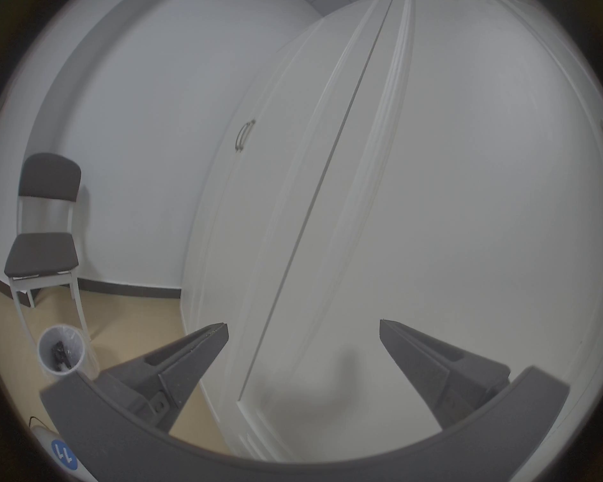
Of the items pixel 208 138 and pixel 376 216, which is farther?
pixel 208 138

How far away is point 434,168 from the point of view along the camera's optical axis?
11.0 centimetres

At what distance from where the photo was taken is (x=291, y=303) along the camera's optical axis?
203mm

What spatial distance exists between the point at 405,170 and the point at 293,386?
0.932 ft

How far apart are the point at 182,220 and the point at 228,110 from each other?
2.515 ft

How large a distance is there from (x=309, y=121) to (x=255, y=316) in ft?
1.12

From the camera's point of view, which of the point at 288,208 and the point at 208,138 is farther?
the point at 208,138

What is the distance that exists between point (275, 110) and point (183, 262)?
1086 millimetres

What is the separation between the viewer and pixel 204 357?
6.4cm

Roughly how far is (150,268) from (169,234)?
27.5 cm

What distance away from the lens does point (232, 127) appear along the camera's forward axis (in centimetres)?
63.7

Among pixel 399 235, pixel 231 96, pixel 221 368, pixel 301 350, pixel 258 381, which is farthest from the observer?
pixel 231 96

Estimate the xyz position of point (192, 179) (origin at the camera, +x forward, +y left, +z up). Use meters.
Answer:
(0.869, 0.668, 0.377)

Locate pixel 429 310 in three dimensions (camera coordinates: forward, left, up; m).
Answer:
(0.099, -0.097, -0.052)

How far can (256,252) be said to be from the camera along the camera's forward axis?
0.928ft

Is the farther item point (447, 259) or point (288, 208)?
point (288, 208)

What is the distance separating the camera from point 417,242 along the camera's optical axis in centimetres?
11.6

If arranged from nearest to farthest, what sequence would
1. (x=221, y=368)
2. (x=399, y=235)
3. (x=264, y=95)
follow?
(x=399, y=235)
(x=221, y=368)
(x=264, y=95)

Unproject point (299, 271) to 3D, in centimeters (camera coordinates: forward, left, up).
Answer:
(20.1, 0.2, -3.8)

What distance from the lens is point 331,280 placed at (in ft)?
0.55

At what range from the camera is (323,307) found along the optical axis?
169 millimetres

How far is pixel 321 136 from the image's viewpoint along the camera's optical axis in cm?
21.5

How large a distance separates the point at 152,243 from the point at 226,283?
88.9 centimetres
